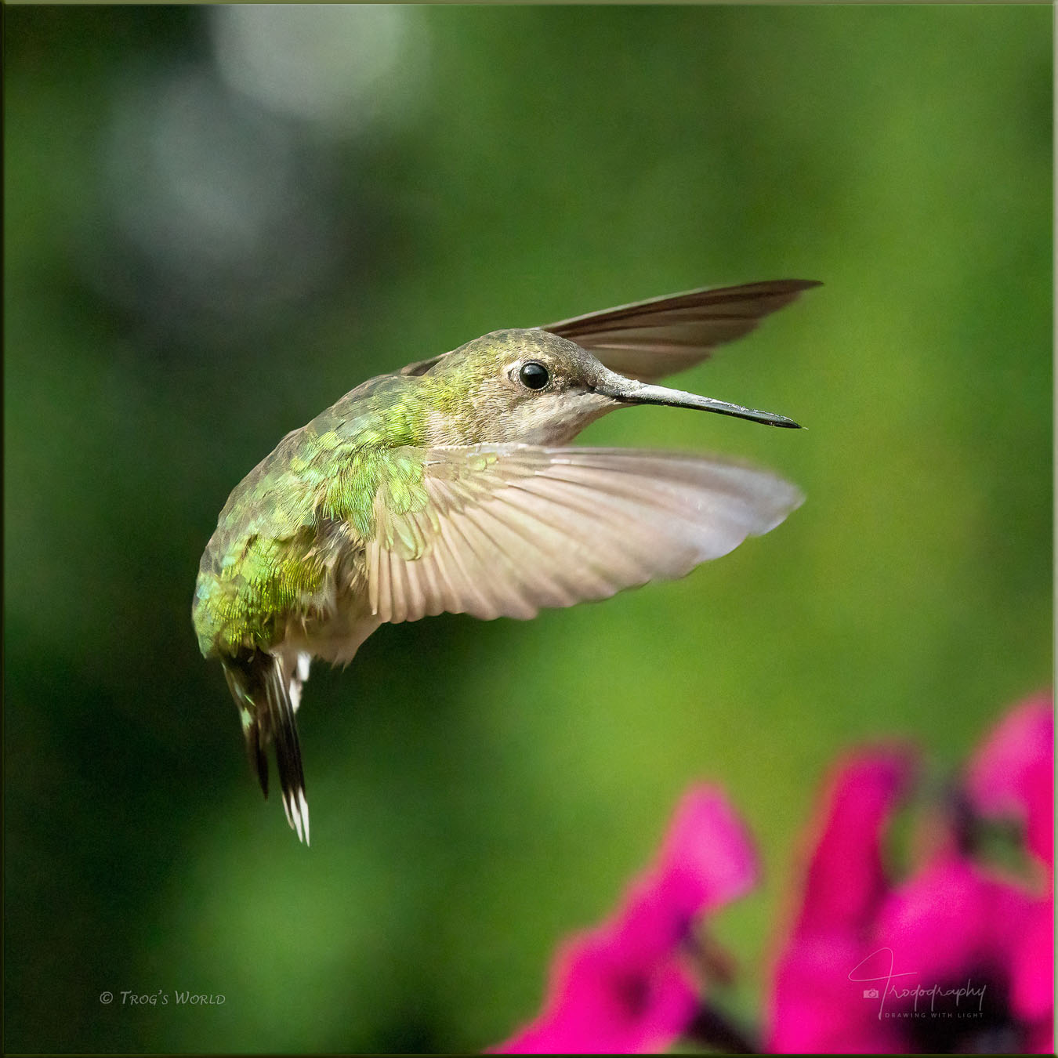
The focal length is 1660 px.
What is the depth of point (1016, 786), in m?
0.15
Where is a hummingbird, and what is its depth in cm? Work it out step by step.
Pixel: (475, 499)
Endpoints: (200, 639), (818, 284)
Size in the image = sqrt((818 - 200)**2 + (639 - 284)**2) = 713 px
True size ~ 6.4 cm
Depth = focal length * true size / size in the image = 1660 * 6.4 / 713 = 14.9 cm
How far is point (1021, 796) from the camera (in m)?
0.15
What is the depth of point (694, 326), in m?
0.17
